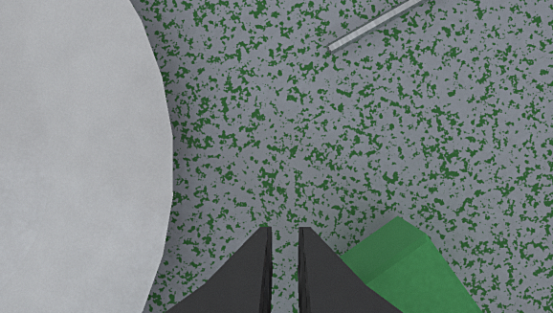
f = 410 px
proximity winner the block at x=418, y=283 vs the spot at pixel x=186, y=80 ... the block at x=418, y=283
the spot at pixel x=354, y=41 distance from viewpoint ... 5.7 in
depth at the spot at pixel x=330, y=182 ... 5.9 in
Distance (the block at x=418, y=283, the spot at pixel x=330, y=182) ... 1.9 in
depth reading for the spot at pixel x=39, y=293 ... 5.7 in
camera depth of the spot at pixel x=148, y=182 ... 5.4 in
